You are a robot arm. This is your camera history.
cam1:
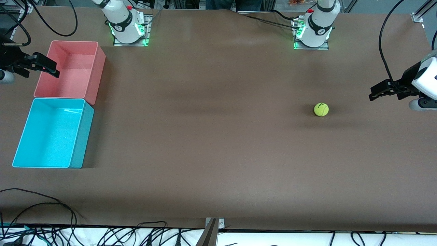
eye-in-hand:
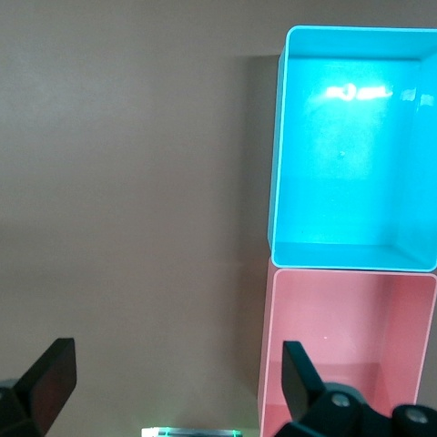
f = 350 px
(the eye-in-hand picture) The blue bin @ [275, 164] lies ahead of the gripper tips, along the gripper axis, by 0.366 meters.
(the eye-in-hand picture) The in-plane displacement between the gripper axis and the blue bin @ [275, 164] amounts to 0.117 meters right and 0.100 meters up.
